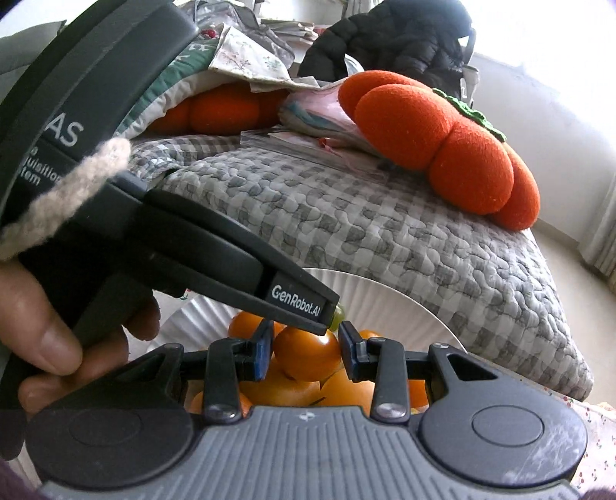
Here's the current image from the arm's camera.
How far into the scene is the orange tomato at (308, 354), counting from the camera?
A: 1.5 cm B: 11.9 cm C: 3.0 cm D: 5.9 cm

B: 11.9 cm

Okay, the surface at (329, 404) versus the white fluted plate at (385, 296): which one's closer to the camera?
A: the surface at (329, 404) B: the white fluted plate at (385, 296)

A: the surface at (329, 404)

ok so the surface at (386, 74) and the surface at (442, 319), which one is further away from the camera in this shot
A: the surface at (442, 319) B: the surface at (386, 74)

B: the surface at (386, 74)

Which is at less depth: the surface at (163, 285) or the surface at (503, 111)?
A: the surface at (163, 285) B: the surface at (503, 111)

A: the surface at (163, 285)

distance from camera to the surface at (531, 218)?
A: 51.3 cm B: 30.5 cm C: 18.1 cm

B: 30.5 cm

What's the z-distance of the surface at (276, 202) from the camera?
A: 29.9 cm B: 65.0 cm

A: 29.9 cm

